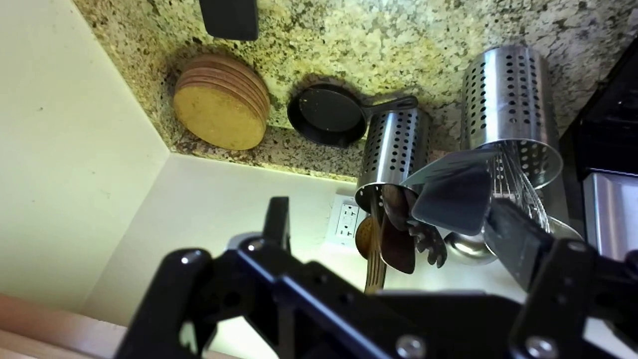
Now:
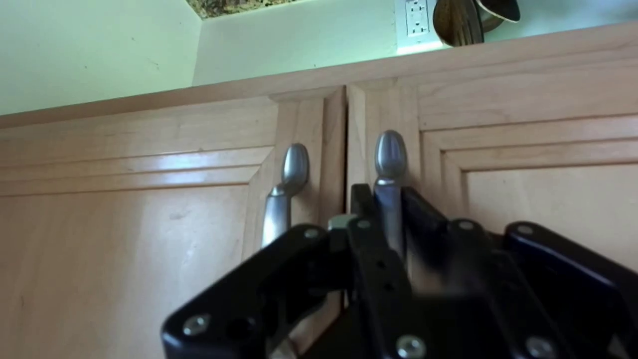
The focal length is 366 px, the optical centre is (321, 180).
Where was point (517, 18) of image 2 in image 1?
[411, 271]
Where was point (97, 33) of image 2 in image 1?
[58, 170]
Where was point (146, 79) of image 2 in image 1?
[91, 208]
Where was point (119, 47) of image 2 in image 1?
[76, 181]
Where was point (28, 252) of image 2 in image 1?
out of view
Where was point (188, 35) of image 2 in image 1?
[151, 166]
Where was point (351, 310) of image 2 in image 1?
on the gripper
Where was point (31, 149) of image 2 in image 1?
out of view
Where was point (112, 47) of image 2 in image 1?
[68, 181]
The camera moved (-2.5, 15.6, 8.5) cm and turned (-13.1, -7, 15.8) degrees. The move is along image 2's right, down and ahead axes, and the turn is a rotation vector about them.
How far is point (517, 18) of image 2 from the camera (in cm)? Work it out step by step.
Same point in image 1: (411, 271)
Lens distortion: small
With the camera's turn undone = (411, 271) rotated by (13.1, 7, -15.8) degrees = (468, 154)
Disparity in y = 154 - 18 = 136 px
Pixels from centre = 154 - 180 = -26 px
Depth = (focal length * move down - pixels from centre * move ahead) / disparity = (366 * 15.6 - (-26) * 8.5) / 136 = (5709.6 - (-221)) / 136 = 5930.6 / 136 = 43.6 cm
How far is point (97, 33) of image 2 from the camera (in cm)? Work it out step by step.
Same point in image 1: (58, 170)
Lens distortion: small
With the camera's turn undone = (58, 170) rotated by (13.1, 7, -15.8) degrees = (114, 152)
Disparity in y = 152 - 33 = 119 px
Pixels from centre = 152 - 180 = -28 px
Depth = (focal length * move down - pixels from centre * move ahead) / disparity = (366 * 15.6 - (-28) * 8.5) / 119 = (5709.6 - (-238)) / 119 = 5947.6 / 119 = 50.0 cm
